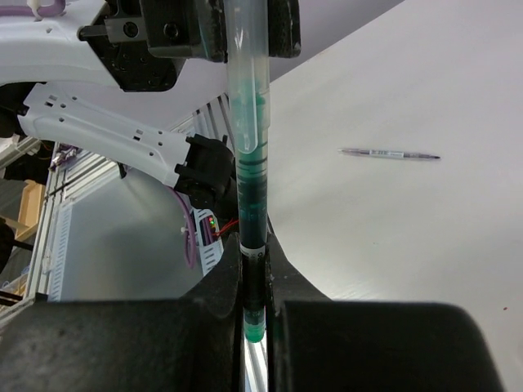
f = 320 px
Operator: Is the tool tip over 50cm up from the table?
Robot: no
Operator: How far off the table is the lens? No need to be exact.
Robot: 41cm
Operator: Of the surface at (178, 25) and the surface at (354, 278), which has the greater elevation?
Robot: the surface at (178, 25)
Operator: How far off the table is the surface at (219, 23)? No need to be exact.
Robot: 38cm
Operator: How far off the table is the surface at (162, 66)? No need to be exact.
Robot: 31cm
